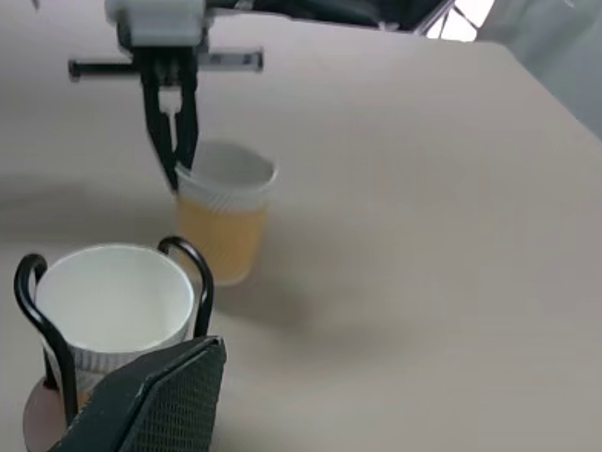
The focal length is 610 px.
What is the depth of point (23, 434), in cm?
33.8
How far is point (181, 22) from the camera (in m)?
0.35
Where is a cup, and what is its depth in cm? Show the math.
Pixel: (221, 199)
Endpoints: (176, 202), (264, 223)
Size in pixels = √((264 - 176)² + (223 - 202)²) = 90 px
True size ≈ 6.1 cm
Depth = focal length · true size / size in pixels = 610 · 6.1 / 90 = 41.3 cm
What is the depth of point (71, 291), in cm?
30.1
